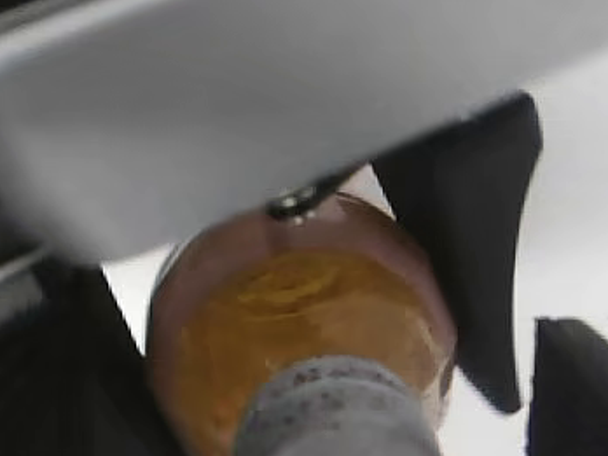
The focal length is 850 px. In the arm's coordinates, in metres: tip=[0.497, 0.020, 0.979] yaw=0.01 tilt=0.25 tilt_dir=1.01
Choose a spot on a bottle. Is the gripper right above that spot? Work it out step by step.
Bottle: pixel (304, 338)
Where the gripper would land: (317, 390)
Error right in the image ≈ 0.001 m
Error up in the image ≈ 0.000 m
Image right, in the arm's axes = (cos(yaw), sin(yaw)) = (cos(0.01), sin(0.01)) = (1.000, 0.010)
Image up, in the arm's axes = (-sin(yaw), cos(yaw)) = (-0.010, 1.000)
Move = error right × image right + error up × image up = 0.001 × (1.000, 0.010) + 0.000 × (-0.010, 1.000) = (0.001, 0.000) m
New position = tip + move = (0.497, 0.020) + (0.001, 0.000) = (0.498, 0.020) m
Length of the move = √(0.001² + 0.000²) = 0.001 m
Lined up (within 0.02 m)? 0.001 < 0.02, so yes
